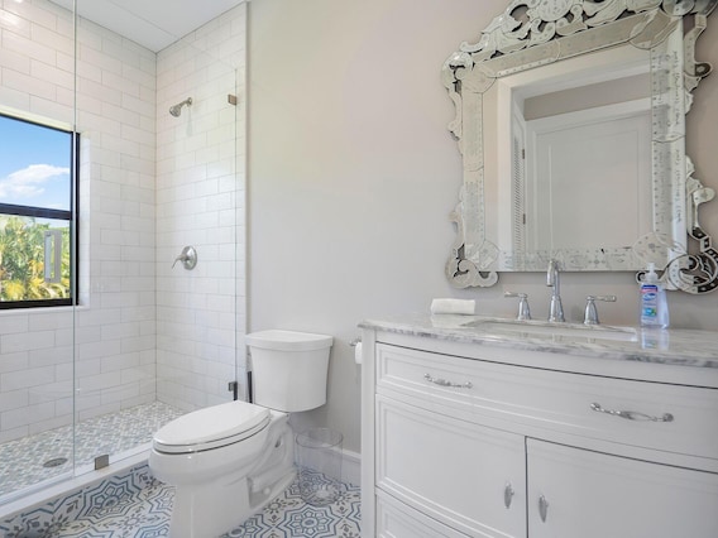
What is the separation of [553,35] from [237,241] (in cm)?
195

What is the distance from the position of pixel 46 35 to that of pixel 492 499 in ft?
11.2

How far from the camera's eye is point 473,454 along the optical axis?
1048mm

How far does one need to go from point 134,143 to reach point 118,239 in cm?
72

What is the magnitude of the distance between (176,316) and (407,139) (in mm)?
2023

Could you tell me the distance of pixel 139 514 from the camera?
170 centimetres

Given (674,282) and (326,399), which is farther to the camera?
(326,399)

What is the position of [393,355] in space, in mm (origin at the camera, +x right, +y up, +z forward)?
(116, -290, 1252)

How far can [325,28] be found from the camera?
203 cm

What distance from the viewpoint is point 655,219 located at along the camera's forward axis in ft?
3.95

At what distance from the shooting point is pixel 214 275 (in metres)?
2.53

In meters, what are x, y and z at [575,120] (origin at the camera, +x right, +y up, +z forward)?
(0.79, 0.54, 1.35)

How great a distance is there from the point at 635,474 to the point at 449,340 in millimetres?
503

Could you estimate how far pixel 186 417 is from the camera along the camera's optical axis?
1.62 metres

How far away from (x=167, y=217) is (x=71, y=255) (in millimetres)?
628

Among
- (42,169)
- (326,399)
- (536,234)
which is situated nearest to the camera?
(536,234)

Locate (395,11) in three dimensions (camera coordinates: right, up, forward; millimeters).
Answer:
(170, 1213, 1766)

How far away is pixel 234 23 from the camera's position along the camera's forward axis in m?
2.47

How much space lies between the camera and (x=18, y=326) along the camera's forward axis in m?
2.24

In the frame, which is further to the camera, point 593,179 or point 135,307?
point 135,307

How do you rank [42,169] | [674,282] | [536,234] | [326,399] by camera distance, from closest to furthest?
[674,282]
[536,234]
[326,399]
[42,169]

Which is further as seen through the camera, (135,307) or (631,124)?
(135,307)

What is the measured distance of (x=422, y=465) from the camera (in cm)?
116
